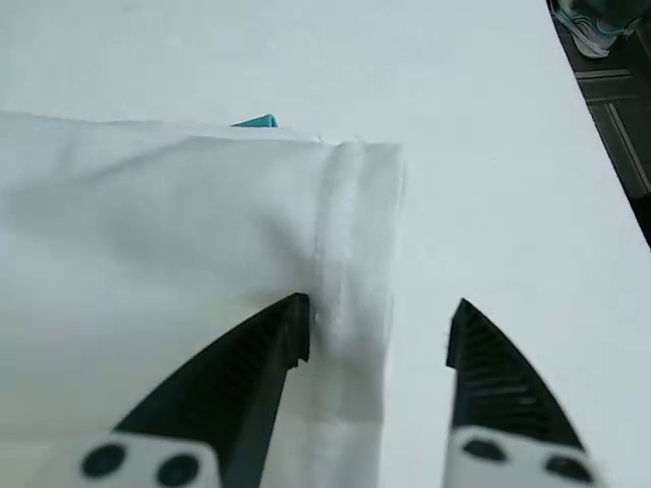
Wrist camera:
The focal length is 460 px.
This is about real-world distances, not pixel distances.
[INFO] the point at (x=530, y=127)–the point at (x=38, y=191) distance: 28.4 cm.
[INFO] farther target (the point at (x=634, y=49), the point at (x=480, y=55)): The point at (x=634, y=49).
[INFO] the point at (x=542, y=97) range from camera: 31.8 cm.
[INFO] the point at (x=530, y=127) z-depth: 30.7 cm.
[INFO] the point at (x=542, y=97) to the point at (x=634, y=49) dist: 162.4 cm.
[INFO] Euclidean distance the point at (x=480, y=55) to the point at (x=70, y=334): 29.3 cm.
